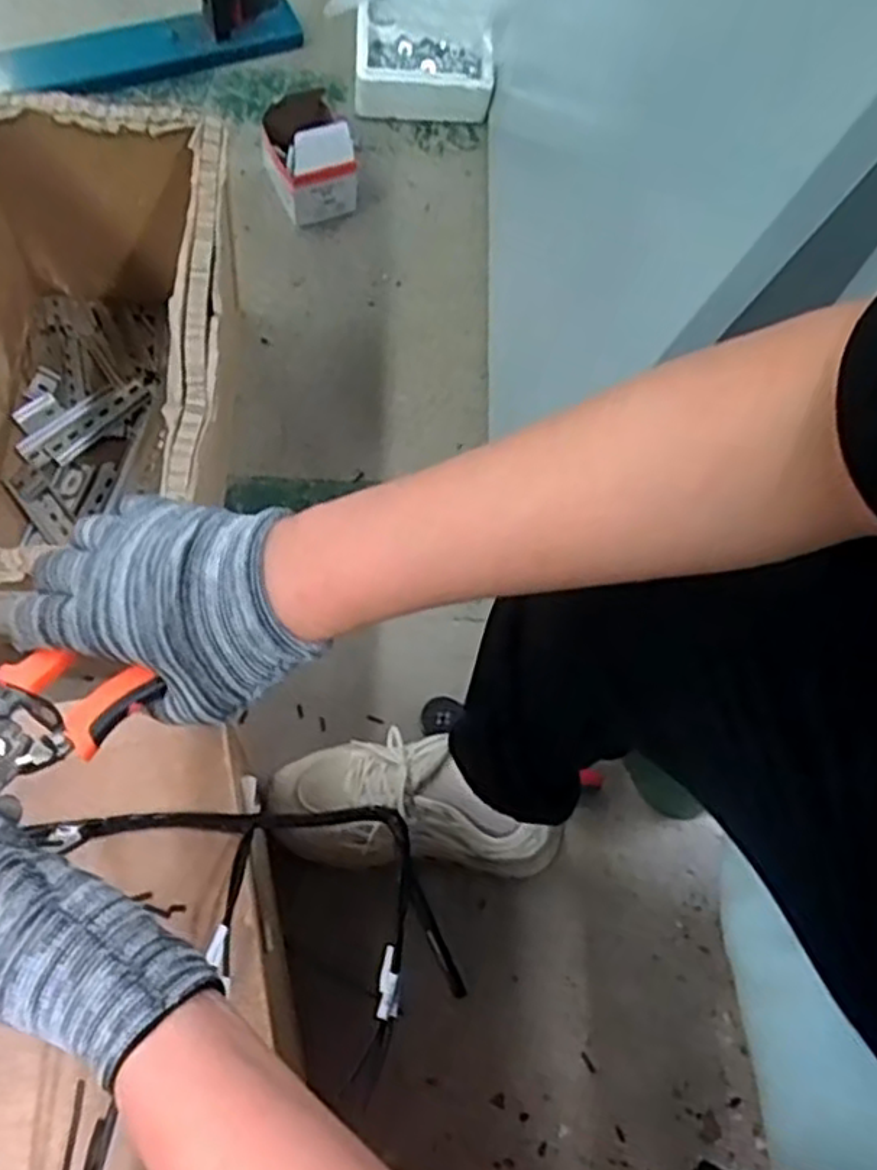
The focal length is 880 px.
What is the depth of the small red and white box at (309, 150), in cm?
102.8
